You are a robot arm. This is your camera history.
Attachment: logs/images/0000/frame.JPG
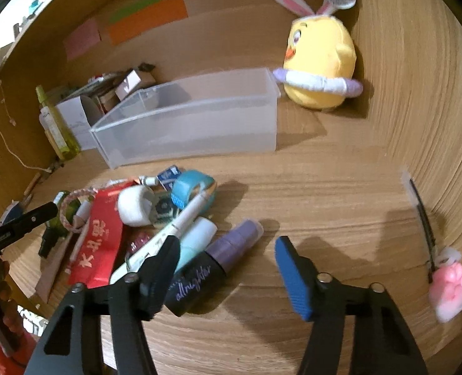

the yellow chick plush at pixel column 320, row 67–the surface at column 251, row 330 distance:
31.5cm.
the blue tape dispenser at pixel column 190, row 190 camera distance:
15.6cm.
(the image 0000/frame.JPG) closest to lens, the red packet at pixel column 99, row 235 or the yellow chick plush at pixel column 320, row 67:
The red packet.
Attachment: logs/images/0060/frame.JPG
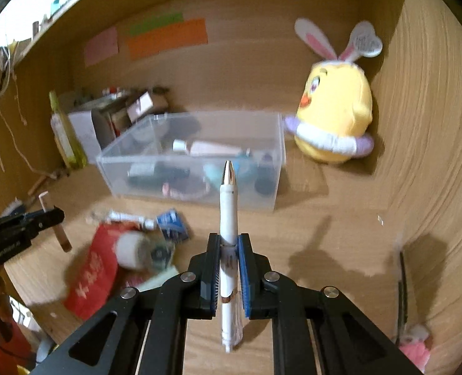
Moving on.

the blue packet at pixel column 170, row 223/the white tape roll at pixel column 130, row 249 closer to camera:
The white tape roll.
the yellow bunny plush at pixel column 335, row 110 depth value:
22.6cm.
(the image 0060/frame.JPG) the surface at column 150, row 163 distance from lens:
22.0cm.
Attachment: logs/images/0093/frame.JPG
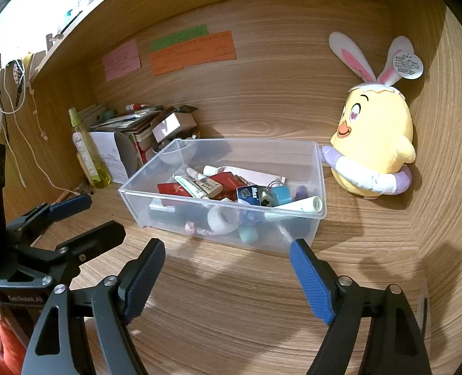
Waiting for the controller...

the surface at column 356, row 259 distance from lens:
18.5cm.
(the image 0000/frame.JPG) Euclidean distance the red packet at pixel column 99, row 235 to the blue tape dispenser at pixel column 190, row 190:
10.9cm.
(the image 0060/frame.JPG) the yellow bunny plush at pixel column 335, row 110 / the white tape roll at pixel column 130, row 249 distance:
30.4cm.
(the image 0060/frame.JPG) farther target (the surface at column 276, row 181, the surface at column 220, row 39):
The surface at column 220, row 39.
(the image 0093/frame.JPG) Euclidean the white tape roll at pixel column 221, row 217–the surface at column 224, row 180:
9.8cm.
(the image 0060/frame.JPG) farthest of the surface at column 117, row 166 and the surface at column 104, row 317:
The surface at column 117, row 166.
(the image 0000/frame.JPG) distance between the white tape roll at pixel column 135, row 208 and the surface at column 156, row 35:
41.3cm.
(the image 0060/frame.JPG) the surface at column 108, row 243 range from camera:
17.8cm.
